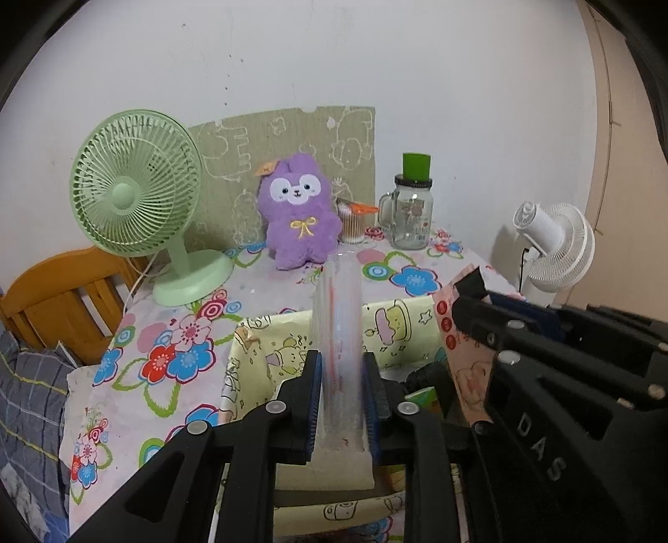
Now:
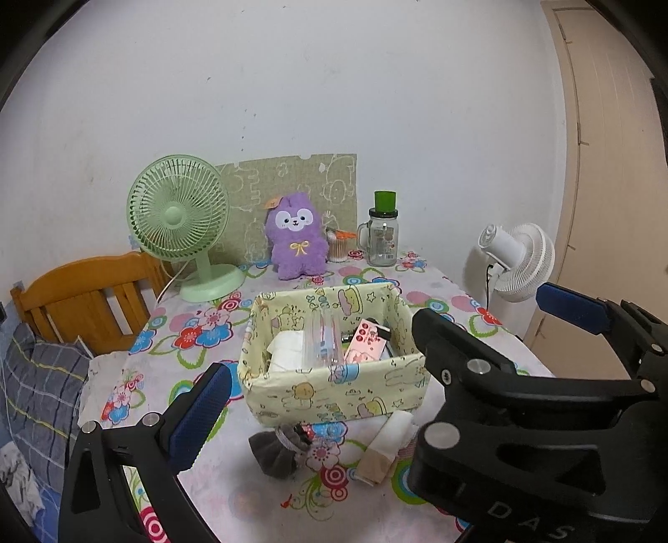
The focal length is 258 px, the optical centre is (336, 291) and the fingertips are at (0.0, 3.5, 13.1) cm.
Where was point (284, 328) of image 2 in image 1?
[288, 368]
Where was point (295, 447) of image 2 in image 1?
out of view
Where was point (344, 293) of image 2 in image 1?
[386, 314]
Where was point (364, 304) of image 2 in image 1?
[414, 328]
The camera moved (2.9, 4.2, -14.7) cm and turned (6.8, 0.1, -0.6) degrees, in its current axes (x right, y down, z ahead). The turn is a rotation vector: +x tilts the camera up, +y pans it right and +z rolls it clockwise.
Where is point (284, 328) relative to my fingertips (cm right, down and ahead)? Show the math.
Same point in image 1: (288, 368)
Lens distortion: small
Corrected for the turn = (288, 368) rotated by (-6.8, -0.1, 0.6) degrees = (284, 402)
Shift in y = 402 − 328 = 74 px
Pixels from centre = 402 − 291 = 111 px
Depth = (focal length × move down − pixels from centre × move ahead) ÷ shift = (258 × 4.2 − 111 × (-14.7)) ÷ 74 = (1083.6 − (-1631.7)) ÷ 74 = 2715.3 ÷ 74 = 36.7 cm
Right of the camera = (x − centre x) × depth ÷ focal length = (284 − 336) × 36.7 ÷ 258 = -7.4 cm
Down from the camera = (y − centre y) × depth ÷ focal length = (328 − 291) × 36.7 ÷ 258 = 5.3 cm
From the fingertips = (right, down, depth) − fingertips = (-7.4, 5.3, 36.7) − (0.0, 3.5, 13.1) = (-7.4, 1.8, 23.6) cm
Between the fingers? no
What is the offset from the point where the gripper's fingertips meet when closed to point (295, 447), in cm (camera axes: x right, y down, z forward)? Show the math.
Same point in image 1: out of view, so can't triangulate
Depth ≈ 21.1 cm
Right of the camera ≈ -3.9 cm
Down from the camera ≈ 14.8 cm
From the fingertips = (right, down, depth) − fingertips = (-3.9, 14.8, 21.1) − (0.0, 3.5, 13.1) = (-3.9, 11.3, 8.0) cm
Between the fingers? no
